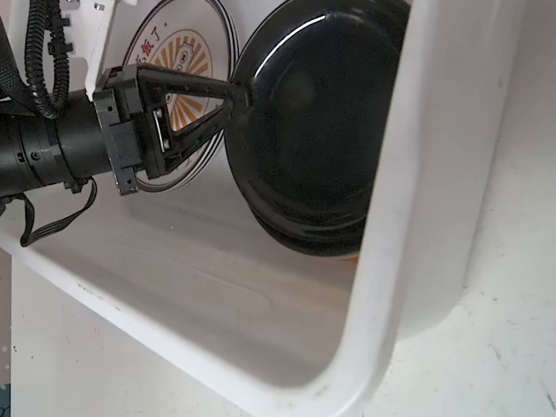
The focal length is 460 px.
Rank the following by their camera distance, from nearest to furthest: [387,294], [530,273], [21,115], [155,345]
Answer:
[387,294], [155,345], [530,273], [21,115]

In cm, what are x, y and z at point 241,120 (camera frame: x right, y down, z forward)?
(-3.0, -6.1, 34.9)

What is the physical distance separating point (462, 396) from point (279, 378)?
144mm

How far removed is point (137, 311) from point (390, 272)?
142 millimetres

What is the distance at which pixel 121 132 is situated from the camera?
0.280m

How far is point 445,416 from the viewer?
0.281 meters

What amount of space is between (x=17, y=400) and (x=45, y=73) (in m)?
0.561

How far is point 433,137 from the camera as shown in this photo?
16.2 cm

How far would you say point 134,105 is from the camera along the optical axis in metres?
0.282

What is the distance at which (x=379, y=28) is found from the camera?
303 millimetres

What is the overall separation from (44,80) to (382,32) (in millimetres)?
213

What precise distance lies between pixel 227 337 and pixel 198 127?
0.159 meters

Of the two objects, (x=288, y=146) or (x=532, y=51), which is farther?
(x=288, y=146)

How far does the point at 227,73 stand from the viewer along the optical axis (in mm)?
383

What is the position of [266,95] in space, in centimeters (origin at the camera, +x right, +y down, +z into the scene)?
(-1.2, -7.7, 34.9)

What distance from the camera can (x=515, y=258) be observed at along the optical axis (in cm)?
27.0

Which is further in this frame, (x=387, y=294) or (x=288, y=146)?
(x=288, y=146)

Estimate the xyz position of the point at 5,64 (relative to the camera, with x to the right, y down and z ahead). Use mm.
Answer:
(-169, -84, 270)

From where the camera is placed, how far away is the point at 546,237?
26.3cm

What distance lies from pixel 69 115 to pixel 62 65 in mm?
29

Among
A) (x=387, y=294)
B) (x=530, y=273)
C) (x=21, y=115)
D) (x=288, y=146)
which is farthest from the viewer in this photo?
(x=288, y=146)

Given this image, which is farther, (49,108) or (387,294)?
(49,108)

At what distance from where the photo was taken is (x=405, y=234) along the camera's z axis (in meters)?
0.155
